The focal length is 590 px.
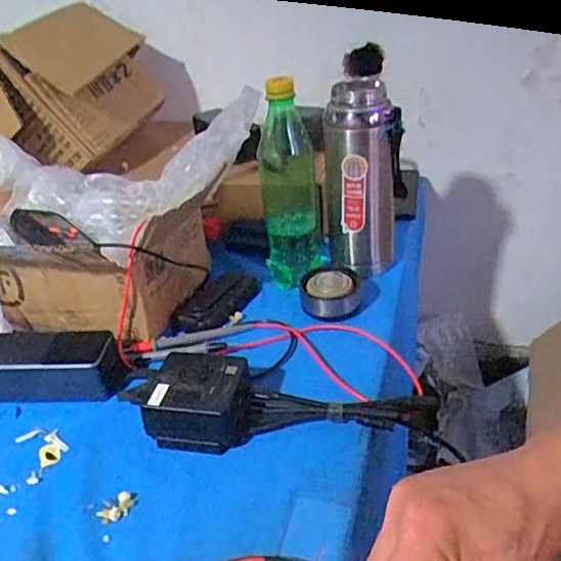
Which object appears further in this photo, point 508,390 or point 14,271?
point 508,390

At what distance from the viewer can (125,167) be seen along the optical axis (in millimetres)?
862

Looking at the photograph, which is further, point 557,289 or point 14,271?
point 557,289

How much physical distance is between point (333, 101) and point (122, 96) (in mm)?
370

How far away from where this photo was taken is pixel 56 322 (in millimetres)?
648

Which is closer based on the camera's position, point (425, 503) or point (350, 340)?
point (425, 503)

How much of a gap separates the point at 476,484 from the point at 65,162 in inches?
27.16

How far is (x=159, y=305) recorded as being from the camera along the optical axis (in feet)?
2.03

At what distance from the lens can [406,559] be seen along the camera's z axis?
0.28m

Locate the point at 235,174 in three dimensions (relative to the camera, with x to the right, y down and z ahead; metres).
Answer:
(-0.061, -0.144, 0.805)

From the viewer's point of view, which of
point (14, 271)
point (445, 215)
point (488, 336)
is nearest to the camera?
point (14, 271)

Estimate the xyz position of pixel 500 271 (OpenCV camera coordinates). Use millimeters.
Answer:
(431, -17, 1164)

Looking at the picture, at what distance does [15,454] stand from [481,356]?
783mm

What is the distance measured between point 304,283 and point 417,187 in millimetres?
390

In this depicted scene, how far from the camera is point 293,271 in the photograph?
2.343 ft

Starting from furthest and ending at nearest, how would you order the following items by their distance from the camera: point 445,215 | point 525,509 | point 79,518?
point 445,215, point 79,518, point 525,509

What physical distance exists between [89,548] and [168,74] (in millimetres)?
781

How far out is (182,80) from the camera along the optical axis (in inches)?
39.19

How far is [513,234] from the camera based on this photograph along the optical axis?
1088 millimetres

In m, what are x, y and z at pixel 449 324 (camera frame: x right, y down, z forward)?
(0.293, 0.075, 1.023)

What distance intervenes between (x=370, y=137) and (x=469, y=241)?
20.01 inches

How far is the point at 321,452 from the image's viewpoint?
19.34 inches

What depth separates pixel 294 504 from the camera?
0.46 meters
